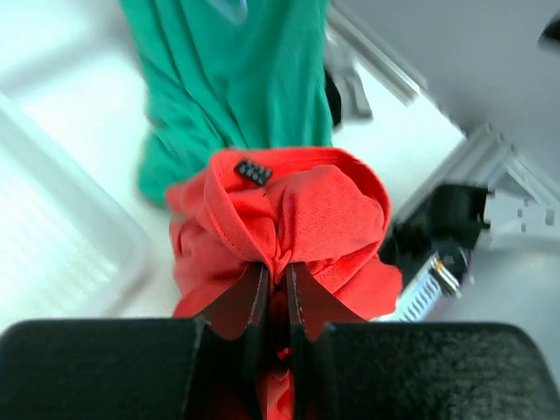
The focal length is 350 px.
<question>Between point (368,231) and point (237,173), how far is it? (in centimetres)</question>
<answer>Approximately 6.1 centimetres.</answer>
<question>how far is point (444,14) from point (230,105) in real life
(in centimetres)</question>
<answer>Approximately 42.0 centimetres.</answer>
<question>Let me know how far beyond point (237,173) point (52,230) sits along the viewing direction. (in centimetres)</question>
<answer>Approximately 29.7 centimetres.</answer>
<question>Could you check if point (11,310) is closer to the camera than 27 centimetres? (Y/N)</question>
<answer>N.</answer>
<question>Please tell me the depth of point (230,105) as seen from the camera. (in centimetres)</question>
<answer>Approximately 49.4 centimetres.</answer>
<question>Figure out the depth difference between point (444,14) and the closer point (244,10)
(in centimetres)</question>
<answer>Approximately 20.7 centimetres.</answer>
<question>At what distance from the camera does point (368,231) appear? (in centimetres)</question>
<answer>Approximately 14.5 centimetres.</answer>
